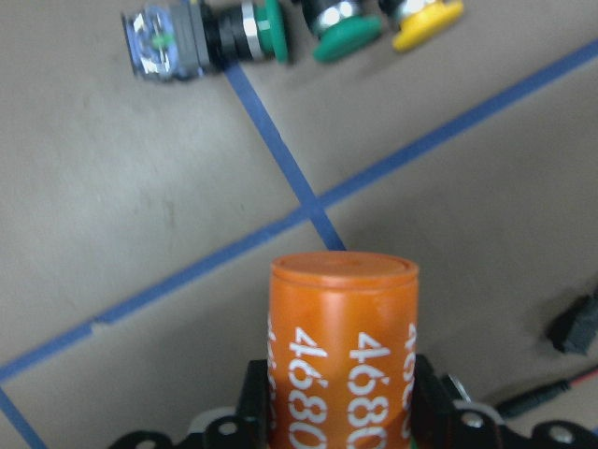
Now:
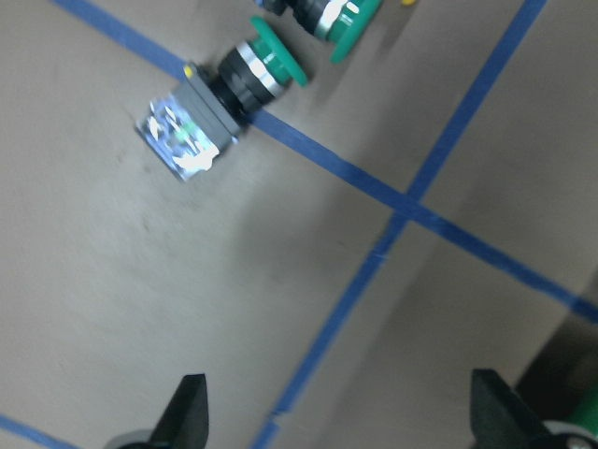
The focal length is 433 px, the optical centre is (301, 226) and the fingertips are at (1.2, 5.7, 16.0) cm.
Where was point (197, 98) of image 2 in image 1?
[187, 21]
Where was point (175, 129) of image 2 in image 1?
[155, 34]
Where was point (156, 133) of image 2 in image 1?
[138, 29]
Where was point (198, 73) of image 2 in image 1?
[201, 5]
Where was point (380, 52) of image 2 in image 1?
[358, 77]
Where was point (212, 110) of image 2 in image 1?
[195, 36]
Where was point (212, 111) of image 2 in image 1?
[194, 37]
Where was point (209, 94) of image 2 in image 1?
[200, 23]
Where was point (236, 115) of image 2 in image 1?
[212, 52]
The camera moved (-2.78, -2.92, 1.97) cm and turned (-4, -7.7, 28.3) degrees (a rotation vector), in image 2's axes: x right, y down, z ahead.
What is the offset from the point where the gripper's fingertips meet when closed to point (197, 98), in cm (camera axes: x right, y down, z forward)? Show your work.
In image 1: (187, 21)
Lens distortion: small
With the camera's turn undone = (187, 21) rotated by (4, 7.7, -28.3) degrees = (154, 58)
Disparity in x = 154 - 197 = -43 px
Pixels from centre = 154 - 301 = -147 px
Depth = (focal length × move right - pixels from centre × move ahead) / disparity = (433 × (-2.78) - (-147) × 1.97) / (-43) = (-1203.74 - (-289.59)) / (-43) = -914.15 / (-43) = 21.3 cm
Right of the camera = (x - centre x) × depth / focal length = (197 - 301) × 21.3 / 433 = -5.1 cm
Down from the camera = (y - centre y) × depth / focal length = (98 - 226) × 21.3 / 433 = -6.3 cm
Offset = (right, down, depth) - fingertips = (-5.1, -6.3, 21.3) - (1.2, 5.7, 16.0) = (-6.3, -12.0, 5.3) cm
Between the fingers? no
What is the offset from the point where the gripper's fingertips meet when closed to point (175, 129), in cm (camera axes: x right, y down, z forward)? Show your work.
In image 1: (155, 34)
Lens distortion: small
With the camera's turn undone = (155, 34) rotated by (4, 7.7, -28.3) degrees = (134, 86)
Disparity in y = 86 - 129 = -43 px
Pixels from centre = 86 - 226 = -140 px
Depth = (focal length × move down - pixels from centre × move ahead) / disparity = (433 × (-2.92) - (-140) × 1.97) / (-43) = (-1264.36 - (-275.8)) / (-43) = -988.56 / (-43) = 23.0 cm
Right of the camera = (x - centre x) × depth / focal length = (175 - 301) × 23.0 / 433 = -6.7 cm
Down from the camera = (y - centre y) × depth / focal length = (129 - 226) × 23.0 / 433 = -5.2 cm
Offset = (right, down, depth) - fingertips = (-6.7, -5.2, 23.0) - (1.2, 5.7, 16.0) = (-7.9, -10.9, 7.0) cm
Between the fingers? no
